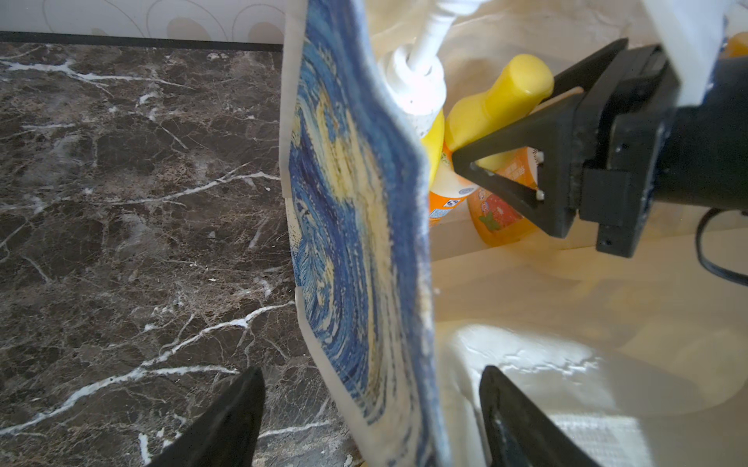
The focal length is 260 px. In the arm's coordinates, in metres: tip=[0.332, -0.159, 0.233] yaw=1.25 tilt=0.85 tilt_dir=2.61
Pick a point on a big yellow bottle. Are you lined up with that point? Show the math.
Big yellow bottle: pixel (481, 112)
Spot straight below the gripper: (326, 352)
Error right in the picture ≈ 0.073 m
Error up in the picture ≈ 0.137 m
Picture right, in the arm's axes = (cos(yaw), sin(yaw)) = (cos(1.25), sin(1.25)) = (0.315, 0.949)
Picture up, in the arm's axes = (-sin(yaw), cos(yaw)) = (-0.949, 0.315)
Move = error right × picture right + error up × picture up = 0.073 × (0.315, 0.949) + 0.137 × (-0.949, 0.315) = (-0.107, 0.112) m
Target = tip + move = (0.332, -0.159) + (-0.107, 0.112) = (0.225, -0.047) m
Length of the move = √((-0.107)² + 0.112²) = 0.155 m
Lined up (within 0.02 m)? 0.155 ≥ 0.02, so no
